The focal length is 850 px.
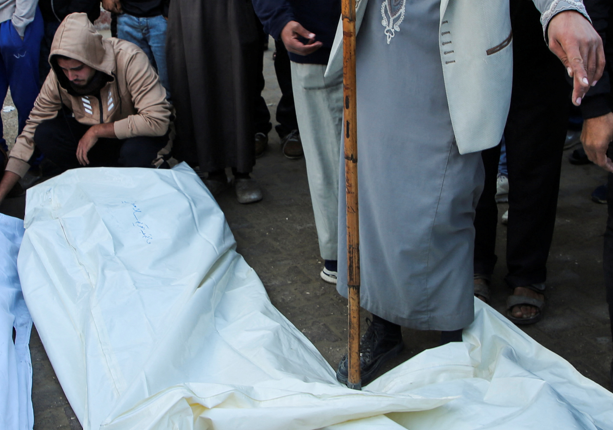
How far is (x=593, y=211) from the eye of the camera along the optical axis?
4.54 meters

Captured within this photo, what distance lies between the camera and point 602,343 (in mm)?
3275

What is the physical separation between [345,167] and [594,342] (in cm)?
126

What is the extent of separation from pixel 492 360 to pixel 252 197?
2.27m

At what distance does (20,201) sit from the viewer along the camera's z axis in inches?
196

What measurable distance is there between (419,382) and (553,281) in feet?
4.26

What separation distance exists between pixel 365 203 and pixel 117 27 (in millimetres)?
2842

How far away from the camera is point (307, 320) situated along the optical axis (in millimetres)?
3555

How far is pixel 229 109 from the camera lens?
4.74 m

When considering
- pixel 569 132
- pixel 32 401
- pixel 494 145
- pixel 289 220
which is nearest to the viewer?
pixel 494 145

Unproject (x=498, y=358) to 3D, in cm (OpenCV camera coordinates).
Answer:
(62, 46, 277)

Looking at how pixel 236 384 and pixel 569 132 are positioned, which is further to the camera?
pixel 569 132

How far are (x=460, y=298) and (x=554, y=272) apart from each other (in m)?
1.11

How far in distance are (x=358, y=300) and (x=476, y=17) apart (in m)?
1.02

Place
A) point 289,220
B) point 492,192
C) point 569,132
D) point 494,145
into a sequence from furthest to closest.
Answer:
point 569,132, point 289,220, point 492,192, point 494,145

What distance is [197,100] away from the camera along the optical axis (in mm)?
4731

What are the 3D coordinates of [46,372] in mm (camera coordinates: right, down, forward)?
(-968, 581, 3291)

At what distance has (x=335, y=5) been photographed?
3649mm

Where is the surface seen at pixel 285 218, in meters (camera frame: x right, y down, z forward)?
(-0.11, 0.01, 4.62)

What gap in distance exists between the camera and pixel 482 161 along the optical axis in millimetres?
2890

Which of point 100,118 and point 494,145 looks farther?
point 100,118

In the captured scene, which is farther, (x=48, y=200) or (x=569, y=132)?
(x=569, y=132)

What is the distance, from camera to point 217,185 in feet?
16.6
